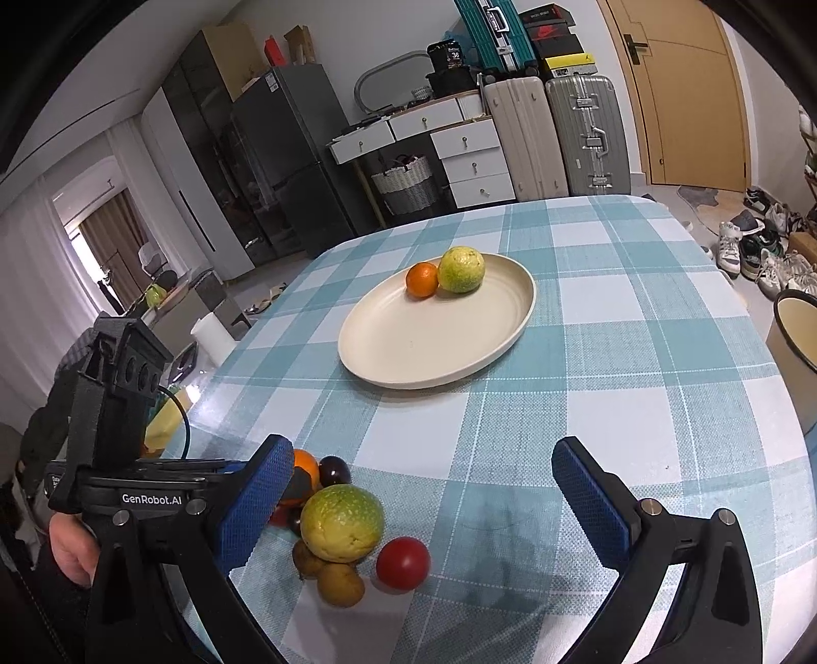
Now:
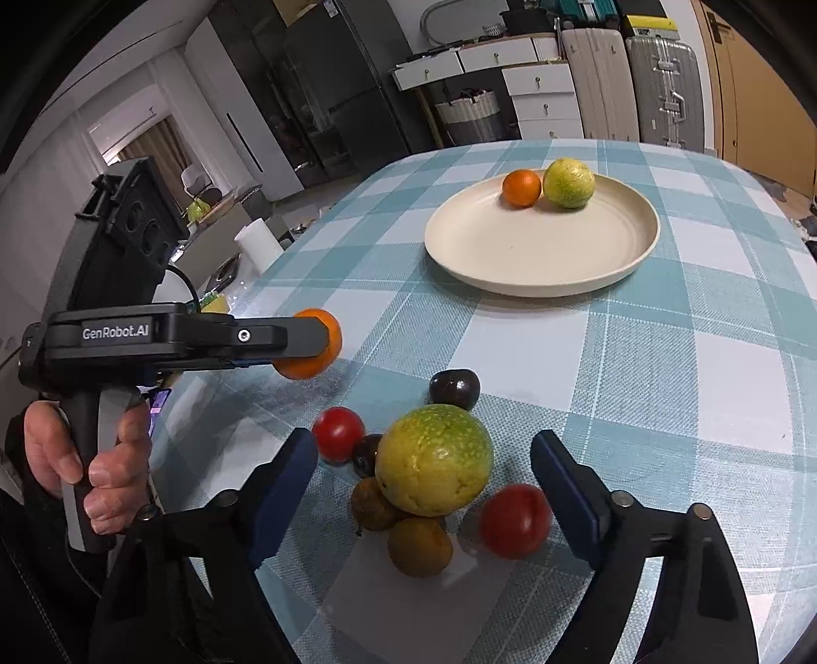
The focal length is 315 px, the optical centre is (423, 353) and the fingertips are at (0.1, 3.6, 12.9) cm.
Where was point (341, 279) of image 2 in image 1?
[280, 378]
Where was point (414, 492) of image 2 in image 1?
[323, 545]
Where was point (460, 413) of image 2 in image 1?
[351, 490]
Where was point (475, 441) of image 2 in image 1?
[360, 509]
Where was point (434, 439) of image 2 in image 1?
[331, 509]
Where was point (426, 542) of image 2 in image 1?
[340, 579]
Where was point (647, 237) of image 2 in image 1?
[525, 312]
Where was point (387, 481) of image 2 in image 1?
[306, 539]
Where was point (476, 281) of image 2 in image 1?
[375, 382]
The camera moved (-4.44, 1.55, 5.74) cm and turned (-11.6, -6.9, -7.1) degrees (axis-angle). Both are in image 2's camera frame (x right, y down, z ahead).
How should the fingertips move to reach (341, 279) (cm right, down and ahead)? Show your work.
Same point in image 1: (280, 378)
Lens distortion: too large to triangulate
Estimated depth: about 31.4 cm
Right of the camera: about -8.5 cm
Down from the camera: about -7.7 cm
Offset = (right, down, depth) - fingertips = (-8.5, -7.7, 31.4) - (0.1, 3.6, 12.9) = (-8.6, -11.3, 18.5) cm
Between the fingers? no
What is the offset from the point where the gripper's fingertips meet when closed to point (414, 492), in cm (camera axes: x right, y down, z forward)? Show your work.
Same point in image 1: (323, 545)
Lens distortion: too large to triangulate
Estimated depth: about 11.2 cm
Right of the camera: about -0.3 cm
Down from the camera: about 5.3 cm
Offset = (right, down, depth) - fingertips = (-0.3, 5.3, 11.2) - (0.1, 3.6, 12.9) = (-0.4, 1.7, -1.7) cm
Between the fingers? maybe
